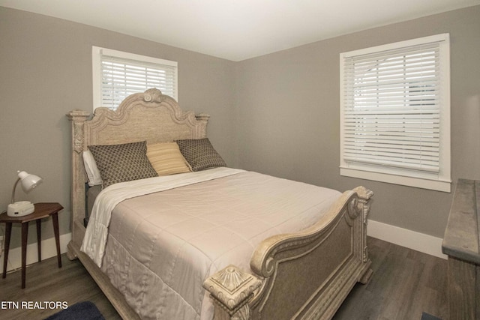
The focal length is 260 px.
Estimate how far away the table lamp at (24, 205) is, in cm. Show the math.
Opposite edges: (25, 171), (12, 217)
Real size ≈ 39.2 cm
Apparent size = sqrt((25 - 12)^2 + (217 - 171)^2) = 48 px
Depth = focal length * real size / apparent size = 260 * 39.2 / 48 = 212.3 cm
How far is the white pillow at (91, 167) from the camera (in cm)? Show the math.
Opposite edges: (88, 149), (95, 185)
Real size ≈ 37.0 cm
Apparent size = sqrt((95 - 88)^2 + (185 - 149)^2) = 37 px
Depth = focal length * real size / apparent size = 260 * 37.0 / 37 = 260.0 cm
